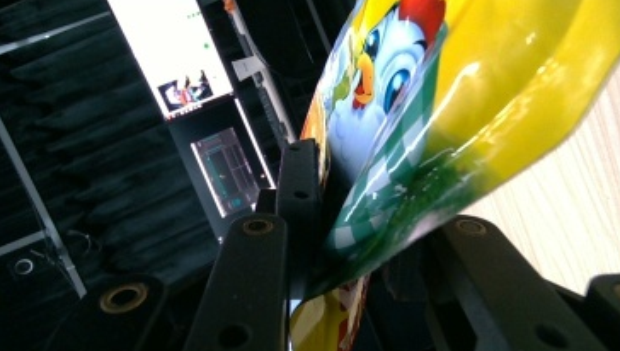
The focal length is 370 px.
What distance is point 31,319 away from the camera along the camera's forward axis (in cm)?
220.4

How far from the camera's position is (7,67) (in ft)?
6.83

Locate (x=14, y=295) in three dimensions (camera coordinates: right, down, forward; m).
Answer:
(-1.715, 0.698, 2.178)

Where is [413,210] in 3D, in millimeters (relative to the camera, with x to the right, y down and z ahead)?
(18, 6, 65)

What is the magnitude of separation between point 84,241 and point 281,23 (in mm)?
1836

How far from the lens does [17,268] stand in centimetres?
215.5

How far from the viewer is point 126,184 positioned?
217.7 cm

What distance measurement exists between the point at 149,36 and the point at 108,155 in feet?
2.81

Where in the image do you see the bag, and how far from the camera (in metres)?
[435, 96], 0.057 metres

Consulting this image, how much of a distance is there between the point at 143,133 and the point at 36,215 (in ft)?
2.55

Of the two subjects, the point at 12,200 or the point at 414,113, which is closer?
the point at 414,113

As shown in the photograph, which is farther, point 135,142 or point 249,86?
point 135,142

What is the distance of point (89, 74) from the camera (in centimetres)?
210.0

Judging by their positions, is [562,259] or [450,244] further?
[562,259]

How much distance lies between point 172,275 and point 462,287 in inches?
95.22

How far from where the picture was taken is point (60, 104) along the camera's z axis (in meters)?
2.12

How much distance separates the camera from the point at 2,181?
2.12 m

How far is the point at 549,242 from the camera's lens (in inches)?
15.04
